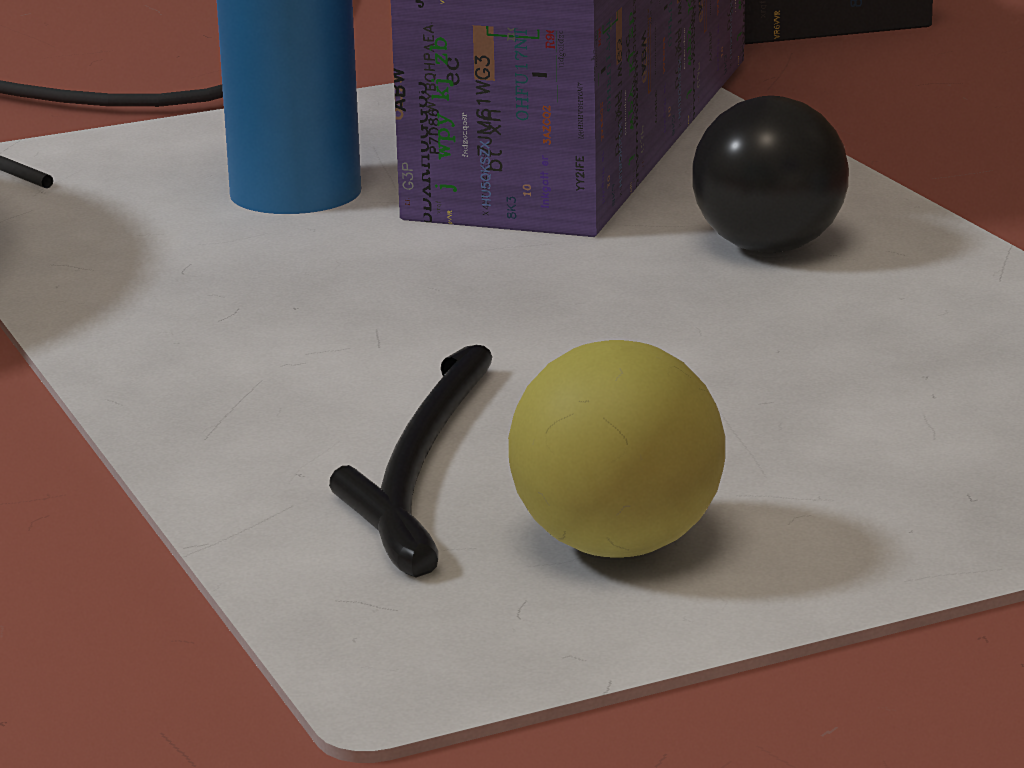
In this picture, how far from the camera is the ball near x=616, y=448 in mm? Number only. 509
i need the depth for the spot at pixel x=1020, y=26
[mm] Number only. 886
What's the camera depth reading for the spot at pixel x=596, y=121 in mm? Number only. 692
Distance of the spot at pixel x=60, y=275 from the lens in mm? Number only. 687
From where this photo was taken, how far away is the spot at pixel x=712, y=202 in mm? Number only. 676
Judging from the image, how far is the ball near x=616, y=448 from the spot at pixel x=944, y=133 in mm? Number only. 307
What's the camera's distance to the spot at pixel x=944, y=133 in mm? Number only. 785
Along the viewing direction, how far away is the spot at pixel x=378, y=68 in mm? Number only. 859
